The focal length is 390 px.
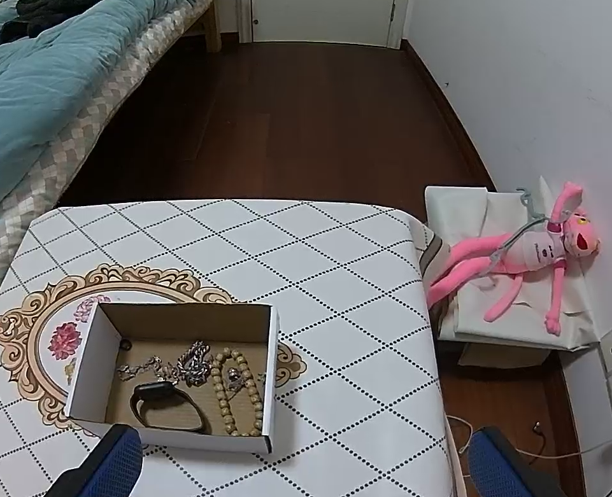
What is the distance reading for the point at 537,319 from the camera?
0.72m

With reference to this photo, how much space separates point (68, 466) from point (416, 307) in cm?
42.3

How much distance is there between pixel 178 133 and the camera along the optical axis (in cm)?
145.6

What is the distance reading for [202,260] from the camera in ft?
1.55

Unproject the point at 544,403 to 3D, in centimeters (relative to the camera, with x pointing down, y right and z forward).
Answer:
(36.0, 59.8, 78.8)

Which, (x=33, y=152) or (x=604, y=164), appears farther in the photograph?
(x=604, y=164)

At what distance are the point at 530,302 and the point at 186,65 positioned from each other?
1976mm

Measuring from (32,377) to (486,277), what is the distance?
0.85 metres

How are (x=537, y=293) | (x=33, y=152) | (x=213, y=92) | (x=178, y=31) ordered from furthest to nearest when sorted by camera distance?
(x=213, y=92), (x=178, y=31), (x=537, y=293), (x=33, y=152)

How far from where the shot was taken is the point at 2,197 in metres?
0.52

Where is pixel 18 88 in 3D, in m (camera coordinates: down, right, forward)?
(-0.329, -0.525, 0.546)

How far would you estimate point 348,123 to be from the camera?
1533mm

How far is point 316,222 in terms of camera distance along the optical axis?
521 mm

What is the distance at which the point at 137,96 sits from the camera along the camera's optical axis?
1.69 m

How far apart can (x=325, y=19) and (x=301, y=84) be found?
0.67 metres

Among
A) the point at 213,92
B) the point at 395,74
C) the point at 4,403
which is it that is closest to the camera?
the point at 4,403

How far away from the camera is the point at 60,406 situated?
34.0cm

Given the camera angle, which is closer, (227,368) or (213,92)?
(227,368)

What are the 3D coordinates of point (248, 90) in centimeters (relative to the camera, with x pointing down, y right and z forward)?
(-73.5, -26.0, 169.7)

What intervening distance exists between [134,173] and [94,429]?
3.858 feet

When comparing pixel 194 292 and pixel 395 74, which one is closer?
pixel 194 292

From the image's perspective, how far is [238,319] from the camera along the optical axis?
0.37 meters

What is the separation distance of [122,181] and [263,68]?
101.1cm
